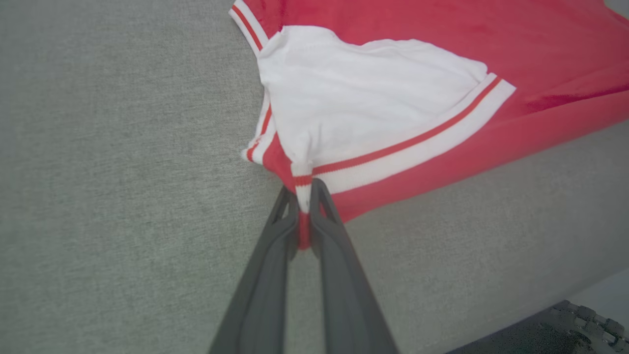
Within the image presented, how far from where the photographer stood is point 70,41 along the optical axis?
17.0 cm

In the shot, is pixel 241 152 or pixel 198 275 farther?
pixel 241 152

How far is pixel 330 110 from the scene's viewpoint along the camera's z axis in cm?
15.1

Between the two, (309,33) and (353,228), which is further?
(309,33)

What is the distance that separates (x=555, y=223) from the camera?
0.176 meters

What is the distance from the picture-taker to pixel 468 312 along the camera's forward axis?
0.507ft

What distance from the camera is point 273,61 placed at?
16.9 centimetres

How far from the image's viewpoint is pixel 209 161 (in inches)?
5.95

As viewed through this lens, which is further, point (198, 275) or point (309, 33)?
point (309, 33)

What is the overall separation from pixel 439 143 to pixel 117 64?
0.228 metres

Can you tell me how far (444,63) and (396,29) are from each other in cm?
5.1

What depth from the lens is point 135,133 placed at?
150 mm

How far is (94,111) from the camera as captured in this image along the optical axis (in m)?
0.152

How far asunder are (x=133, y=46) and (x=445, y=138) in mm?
230

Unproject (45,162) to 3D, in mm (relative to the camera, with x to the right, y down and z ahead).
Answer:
(-166, -5, 140)

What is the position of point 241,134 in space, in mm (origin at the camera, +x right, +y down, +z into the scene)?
(-48, -23, 158)

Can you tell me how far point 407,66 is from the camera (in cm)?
17.3

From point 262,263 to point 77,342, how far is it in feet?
0.460

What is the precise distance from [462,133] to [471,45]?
0.101 metres

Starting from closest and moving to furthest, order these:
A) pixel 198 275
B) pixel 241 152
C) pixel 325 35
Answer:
pixel 198 275
pixel 241 152
pixel 325 35

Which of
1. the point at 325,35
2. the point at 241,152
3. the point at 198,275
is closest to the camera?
the point at 198,275

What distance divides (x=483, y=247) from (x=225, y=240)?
0.171 meters

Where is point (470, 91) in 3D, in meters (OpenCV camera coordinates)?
(0.117, -0.058, 0.177)
